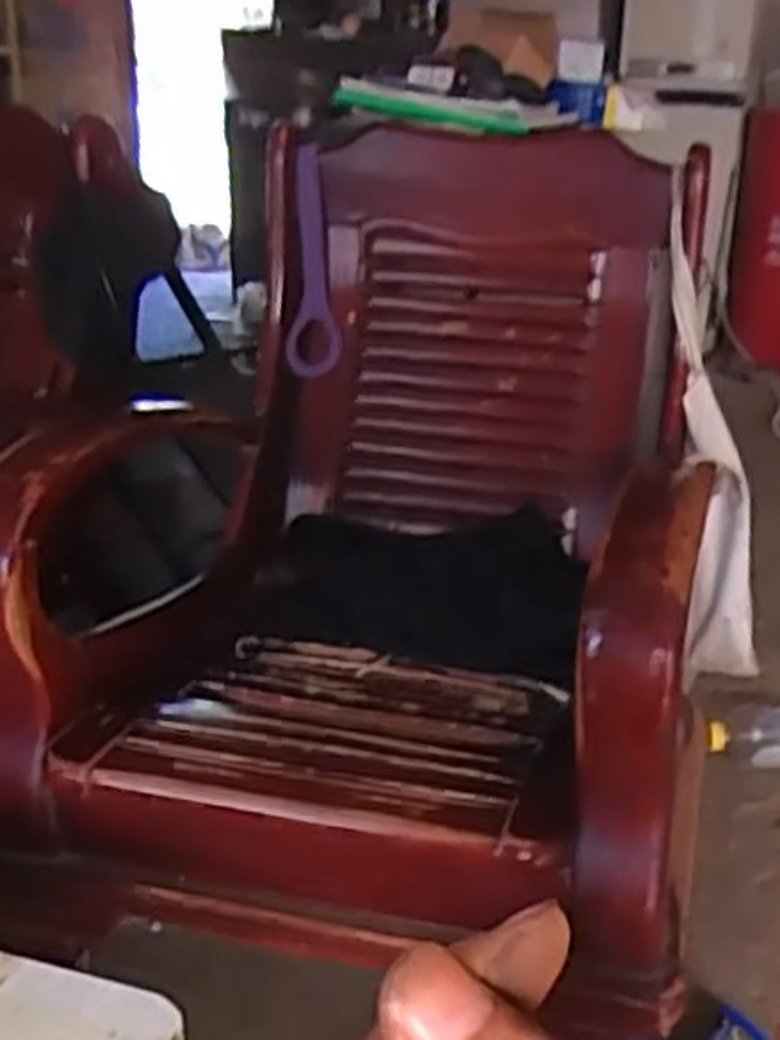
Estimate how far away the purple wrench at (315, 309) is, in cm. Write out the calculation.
Opposite edges: (313, 141), (313, 378)
Physical span across the view ~ 33.0 cm
Span in pixels = 378 - 141 = 237 px
Focal length ~ 1120 px
Distance from the camera = focal length * physical span / span in pixels = 1120 * 33.0 / 237 = 155.9 cm
